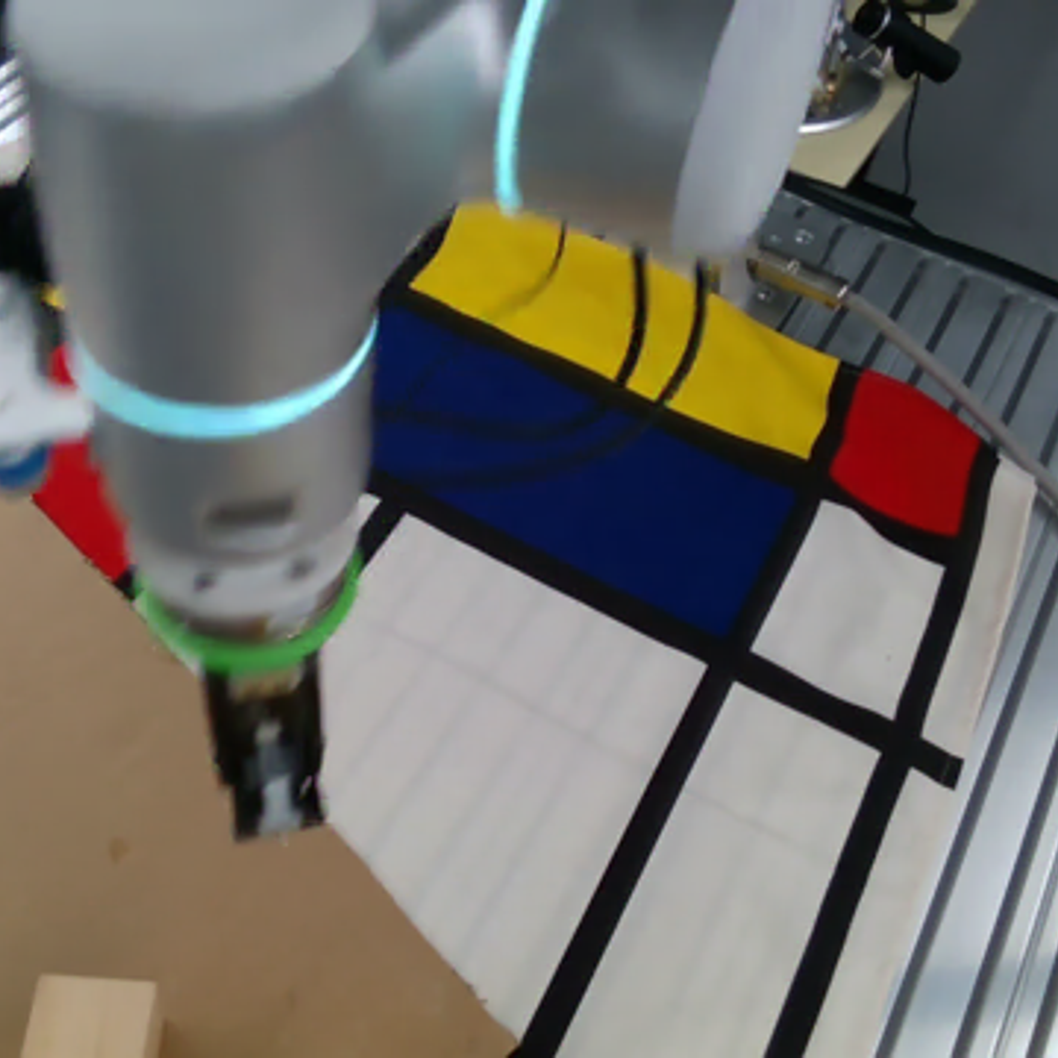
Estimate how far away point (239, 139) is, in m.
0.339
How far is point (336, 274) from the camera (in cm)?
39.4
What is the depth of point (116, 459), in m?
0.443
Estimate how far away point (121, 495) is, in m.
0.458
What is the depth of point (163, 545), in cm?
46.4
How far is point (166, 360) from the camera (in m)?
0.391
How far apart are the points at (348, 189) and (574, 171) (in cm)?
8.3
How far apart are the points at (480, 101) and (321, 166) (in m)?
0.072
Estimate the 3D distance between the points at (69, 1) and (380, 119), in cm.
9.3
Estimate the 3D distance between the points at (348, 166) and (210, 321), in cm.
5.9
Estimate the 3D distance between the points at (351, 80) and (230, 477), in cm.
13.7
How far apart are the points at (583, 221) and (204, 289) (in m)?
0.135
